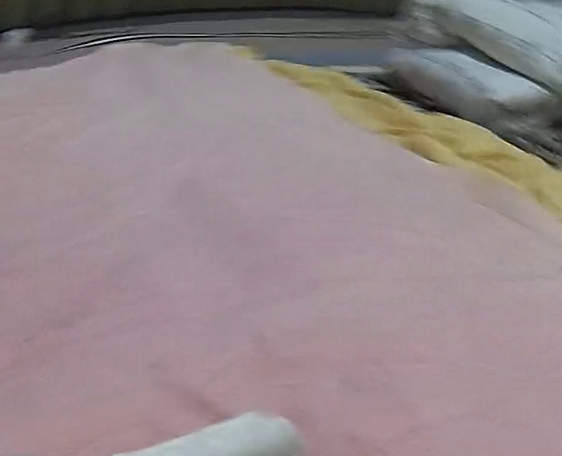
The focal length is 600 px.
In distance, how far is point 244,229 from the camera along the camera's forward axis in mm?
280

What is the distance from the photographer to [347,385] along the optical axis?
0.602 feet

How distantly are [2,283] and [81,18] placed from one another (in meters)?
1.10

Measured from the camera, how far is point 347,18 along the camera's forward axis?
141.4 centimetres

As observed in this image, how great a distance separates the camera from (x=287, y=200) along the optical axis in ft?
1.03

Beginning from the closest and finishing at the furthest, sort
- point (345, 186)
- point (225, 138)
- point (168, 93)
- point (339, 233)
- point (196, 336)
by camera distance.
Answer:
point (196, 336) → point (339, 233) → point (345, 186) → point (225, 138) → point (168, 93)

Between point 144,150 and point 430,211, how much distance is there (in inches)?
7.03

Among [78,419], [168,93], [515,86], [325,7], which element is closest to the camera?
[78,419]

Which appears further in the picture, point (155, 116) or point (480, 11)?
point (480, 11)

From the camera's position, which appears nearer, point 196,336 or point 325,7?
point 196,336

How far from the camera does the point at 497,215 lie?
1.083 ft

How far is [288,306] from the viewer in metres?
0.22

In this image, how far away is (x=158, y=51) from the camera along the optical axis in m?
0.65

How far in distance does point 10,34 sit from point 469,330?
1117 mm

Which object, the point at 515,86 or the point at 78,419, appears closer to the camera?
the point at 78,419

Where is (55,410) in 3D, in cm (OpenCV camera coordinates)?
(-6.9, 5.5, 17.0)

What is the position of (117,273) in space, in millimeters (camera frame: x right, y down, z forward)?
(-68, 18, 245)

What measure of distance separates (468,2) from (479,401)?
0.62m

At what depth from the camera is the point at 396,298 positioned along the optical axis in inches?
9.13

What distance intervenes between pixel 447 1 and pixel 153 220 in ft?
1.84

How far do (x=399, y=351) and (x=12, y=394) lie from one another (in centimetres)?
13.2

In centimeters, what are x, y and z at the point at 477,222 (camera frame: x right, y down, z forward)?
(10.5, -0.6, 31.1)

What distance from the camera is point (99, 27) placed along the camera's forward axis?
120.4 cm
